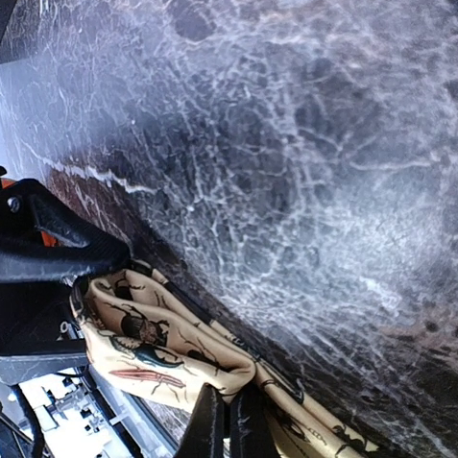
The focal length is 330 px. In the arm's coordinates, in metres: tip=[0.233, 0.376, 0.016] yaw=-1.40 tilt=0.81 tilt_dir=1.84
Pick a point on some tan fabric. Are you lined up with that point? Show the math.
Tan fabric: at (150, 347)
Spot straight below the gripper: (244, 380)
Offset right in the picture ≈ -0.021 m
Offset up in the picture ≈ 0.015 m
Picture right, in the arm's axes = (cos(yaw), sin(yaw)) = (cos(-1.40), sin(-1.40)) = (0.170, -0.985)
Picture up, in the arm's axes = (-sin(yaw), cos(yaw)) = (0.985, 0.170)
Move = offset right · picture right + offset up · picture up = -0.021 · (0.170, -0.985) + 0.015 · (0.985, 0.170) = (0.011, 0.023) m
Target = tip + move = (0.233, 0.376) + (0.011, 0.023) = (0.244, 0.399) m
Length of the move = √(0.011² + 0.023²) = 0.025 m
Lined up (within 0.02 m)? 0.025 ≥ 0.02, so no
